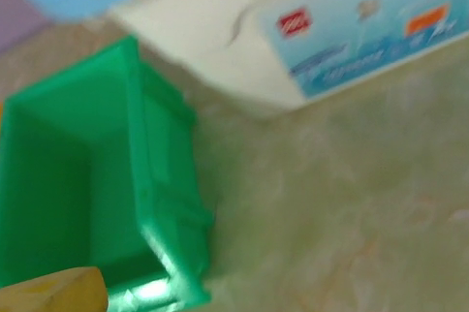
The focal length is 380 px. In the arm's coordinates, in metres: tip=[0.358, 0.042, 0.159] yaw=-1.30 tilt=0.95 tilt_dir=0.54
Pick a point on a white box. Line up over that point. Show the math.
White box: at (359, 16)
Spot straight below the gripper: (381, 302)
Offset right in the picture ≈ 0.018 m (measured in the arm's xy plane; from this camera angle, the point appears left of the landing spot)
Offset up in the picture ≈ 0.137 m
Picture right, in the arm's axes = (cos(yaw), sin(yaw)) = (cos(-1.30), sin(-1.30)) = (0.267, -0.964)
Picture up, in the arm's axes = (-sin(yaw), cos(yaw)) = (0.964, 0.267)
Move = offset right × picture right + offset up × picture up = 0.018 × (0.267, -0.964) + 0.137 × (0.964, 0.267) = (0.137, 0.019) m
Target = tip + move = (0.358, 0.042) + (0.137, 0.019) = (0.495, 0.061) m
Distance to move = √(0.137² + 0.019²) = 0.138 m
Already lined up (within 0.02 m)? 0.138 ≥ 0.02, so no
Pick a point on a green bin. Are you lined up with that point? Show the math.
Green bin: at (78, 181)
Spot straight below the gripper: (381, 302)
Offset right in the picture ≈ -0.231 m
Offset up in the picture ≈ 0.097 m
Picture right, in the arm's axes = (cos(yaw), sin(yaw)) = (cos(-1.30), sin(-1.30)) = (0.267, -0.964)
Picture up, in the arm's axes = (-sin(yaw), cos(yaw)) = (0.964, 0.267)
Move = offset right × picture right + offset up × picture up = -0.231 × (0.267, -0.964) + 0.097 × (0.964, 0.267) = (0.032, 0.249) m
Target = tip + move = (0.358, 0.042) + (0.032, 0.249) = (0.390, 0.291) m
Distance to move = √(0.032² + 0.249²) = 0.251 m
Lined up (within 0.02 m)? 0.251 ≥ 0.02, so no
